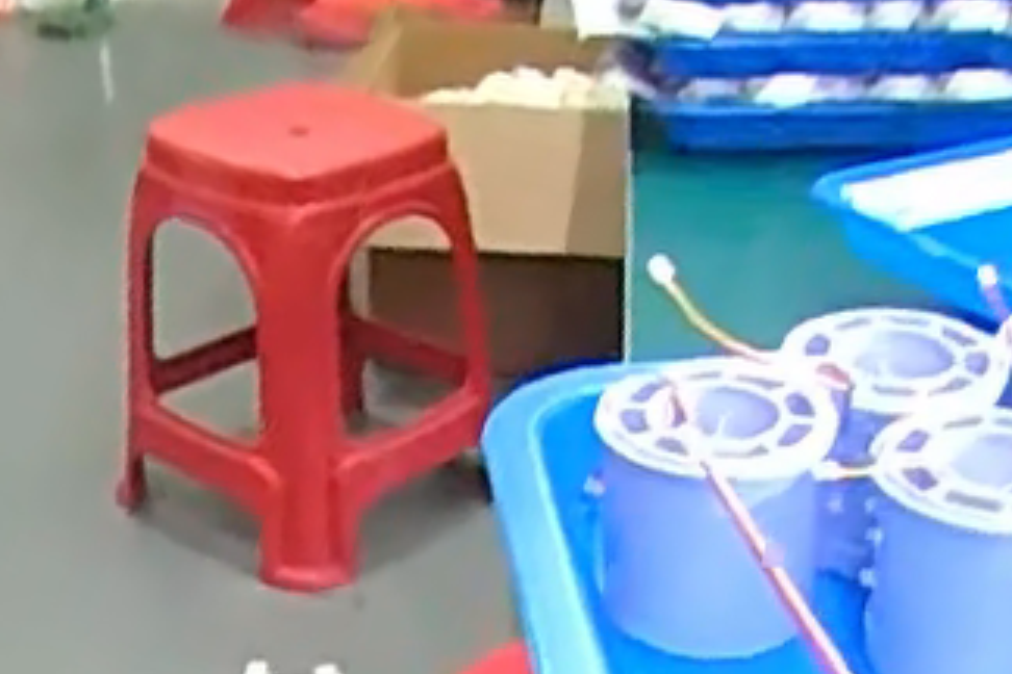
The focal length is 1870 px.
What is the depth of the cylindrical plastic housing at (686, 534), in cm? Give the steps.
Edges: (715, 357), (715, 660)
Real span ≈ 7.3 cm
Span in pixels = 660 - 357 = 303 px
Distance = focal length × real span / span in pixels = 1870 × 7.3 / 303 = 45.1 cm
